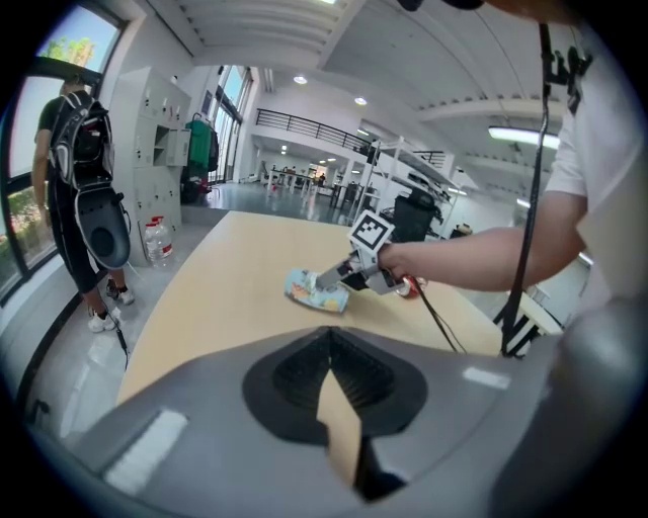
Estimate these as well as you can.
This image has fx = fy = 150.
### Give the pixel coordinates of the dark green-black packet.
dark green-black packet not visible

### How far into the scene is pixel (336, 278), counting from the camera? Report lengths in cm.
33.3

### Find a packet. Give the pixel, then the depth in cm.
(313, 292), 34.4 cm

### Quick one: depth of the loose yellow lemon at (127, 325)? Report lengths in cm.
not visible

